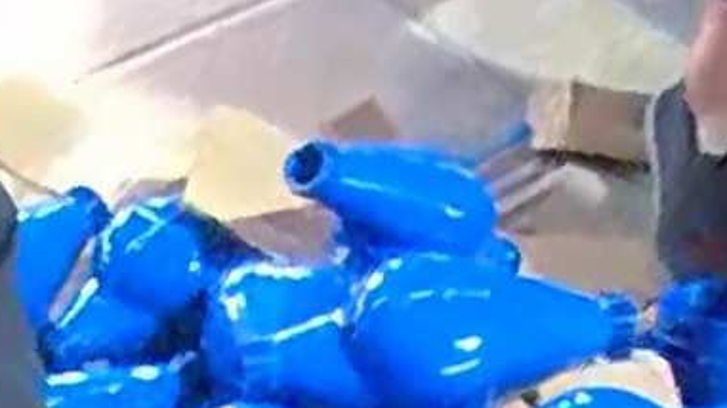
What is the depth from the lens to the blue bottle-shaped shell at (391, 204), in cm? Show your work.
Edge pixels: (292, 191), (494, 199)
True size parallel to the image plane ≈ 11.3 cm
Size in the image = √((494 − 292)² + (199 − 191)²) = 202 px
Focal length ≈ 1420 px
Depth = focal length × true size / size in the image = 1420 × 11.3 / 202 = 79.4 cm
